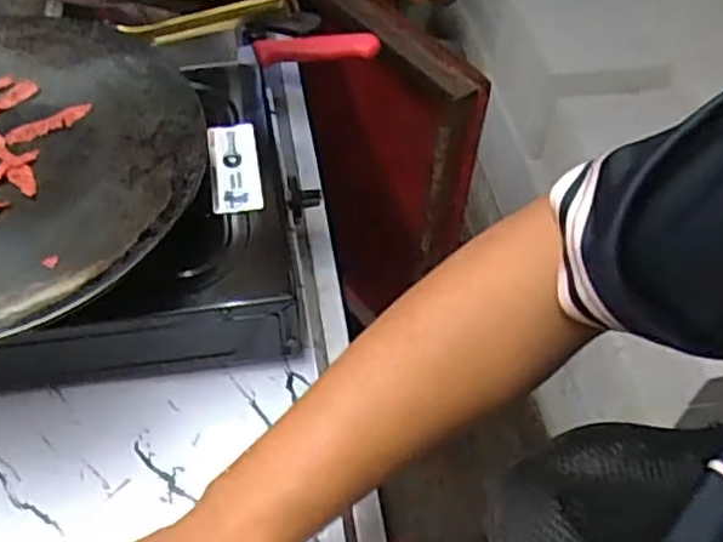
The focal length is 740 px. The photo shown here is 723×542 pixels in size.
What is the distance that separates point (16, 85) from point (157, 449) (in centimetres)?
30.8

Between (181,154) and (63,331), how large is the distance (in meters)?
0.147

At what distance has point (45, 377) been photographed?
526mm

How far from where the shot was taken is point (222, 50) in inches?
28.21

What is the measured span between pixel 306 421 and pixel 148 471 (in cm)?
17.1

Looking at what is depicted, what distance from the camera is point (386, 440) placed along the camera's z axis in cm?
39.3

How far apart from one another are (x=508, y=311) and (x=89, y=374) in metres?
0.317

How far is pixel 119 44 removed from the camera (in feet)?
1.936

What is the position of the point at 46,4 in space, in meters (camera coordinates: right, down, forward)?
(-0.334, -0.284, 0.757)

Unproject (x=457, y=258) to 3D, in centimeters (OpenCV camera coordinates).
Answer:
(5.1, -0.7, 41.3)

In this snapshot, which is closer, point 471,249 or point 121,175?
point 471,249

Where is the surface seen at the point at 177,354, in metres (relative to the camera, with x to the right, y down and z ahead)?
(-0.135, 0.061, 0.534)

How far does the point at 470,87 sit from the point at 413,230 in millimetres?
222

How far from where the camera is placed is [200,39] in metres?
0.698

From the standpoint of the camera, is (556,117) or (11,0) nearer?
(11,0)

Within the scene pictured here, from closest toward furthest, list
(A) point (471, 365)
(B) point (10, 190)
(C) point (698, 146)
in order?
(C) point (698, 146), (A) point (471, 365), (B) point (10, 190)

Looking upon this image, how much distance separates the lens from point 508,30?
1.561 m

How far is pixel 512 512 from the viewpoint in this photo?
375mm

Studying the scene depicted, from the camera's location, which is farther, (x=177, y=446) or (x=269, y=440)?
(x=177, y=446)

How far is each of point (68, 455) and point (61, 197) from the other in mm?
185

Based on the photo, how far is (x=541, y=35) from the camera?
1.625 meters

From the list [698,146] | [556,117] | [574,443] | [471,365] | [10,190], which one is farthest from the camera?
[556,117]

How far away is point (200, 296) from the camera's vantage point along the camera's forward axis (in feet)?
1.655
